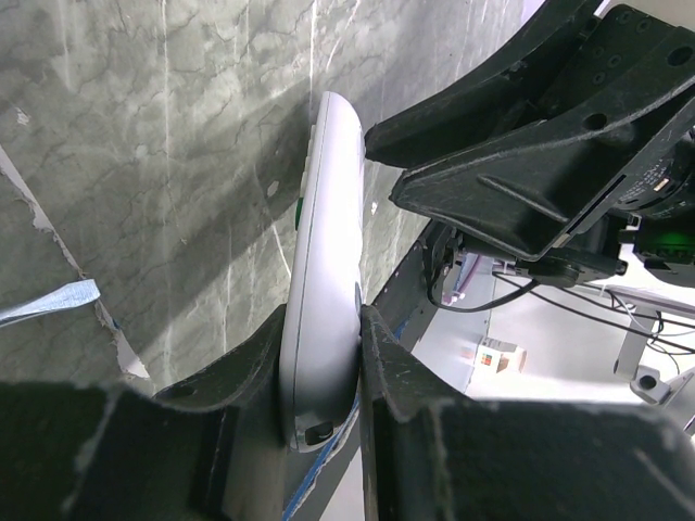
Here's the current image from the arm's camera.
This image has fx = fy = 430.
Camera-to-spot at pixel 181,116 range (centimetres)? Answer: Around 13.6cm.
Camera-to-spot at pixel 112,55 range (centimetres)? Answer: Around 11.3cm.
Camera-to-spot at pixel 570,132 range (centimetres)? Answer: Around 16.0cm.
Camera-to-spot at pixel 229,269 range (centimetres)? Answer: Around 17.3cm.
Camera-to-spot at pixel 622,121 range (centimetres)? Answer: Around 15.5cm.
